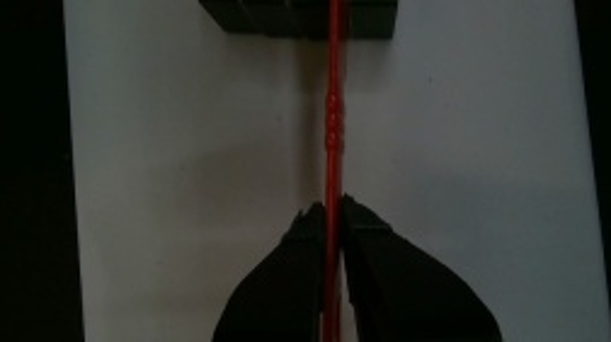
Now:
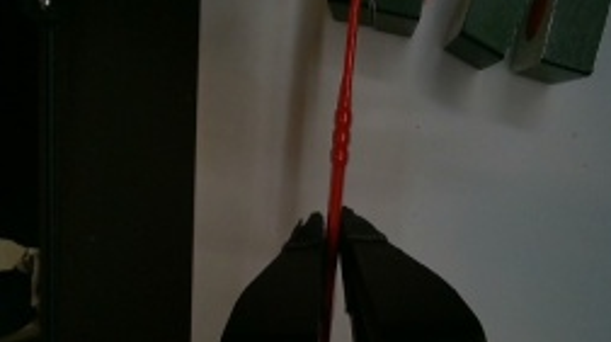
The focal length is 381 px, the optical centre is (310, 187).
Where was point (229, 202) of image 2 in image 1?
[106, 201]
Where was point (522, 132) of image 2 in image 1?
[386, 43]
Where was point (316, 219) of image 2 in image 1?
on the gripper
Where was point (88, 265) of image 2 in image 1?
out of view
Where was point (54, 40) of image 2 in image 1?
out of view
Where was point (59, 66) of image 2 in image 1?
out of view
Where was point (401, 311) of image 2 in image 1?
on the gripper
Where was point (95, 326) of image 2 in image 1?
out of view
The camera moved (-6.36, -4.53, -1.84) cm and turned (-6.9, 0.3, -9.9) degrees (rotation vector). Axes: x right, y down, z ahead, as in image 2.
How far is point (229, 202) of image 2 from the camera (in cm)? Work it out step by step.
Match in image 1: (106, 201)
Lens distortion: small
Corrected for the turn = (106, 201) rotated by (6.9, -0.3, 9.9) degrees = (106, 119)
Parallax in x = 106 - 229 = -123 px
Pixels from centre = 106 - 310 = -204 px
Depth = (focal length × move right - pixels from centre × move ahead) / parallax = (381 × (-6.36) - (-204) × (-1.84)) / (-123) = (-2423.16 - 375.36) / (-123) = -2798.52 / (-123) = 22.8 cm
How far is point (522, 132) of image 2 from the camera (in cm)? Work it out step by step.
Match in image 1: (386, 43)
Lens distortion: small, but non-square pixels can throw off triangulation
Depth by eye ≈ 19.5 cm
